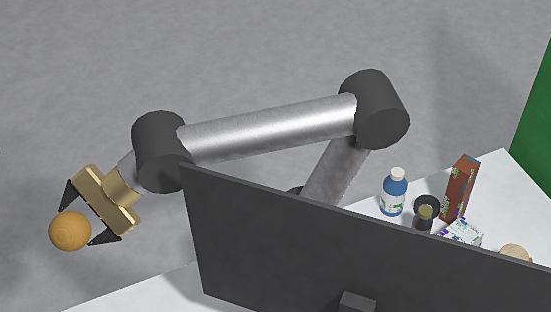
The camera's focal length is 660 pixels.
**How far is the monitor at pixel (380, 277) from me, looking through this camera (meters)? Answer in JSON.**
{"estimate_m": 1.00}

**Depth reading at the box at pixel (459, 188) (meters)? Answer in JSON.**
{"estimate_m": 1.40}

**is the bottle at pixel (393, 193) behind the point at (159, 237) depth-wise
Answer in JSON.**
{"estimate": false}

**Compute the depth of the point at (367, 137) in camera coordinates. Measure in meters. Answer in JSON.**
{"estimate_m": 1.11}

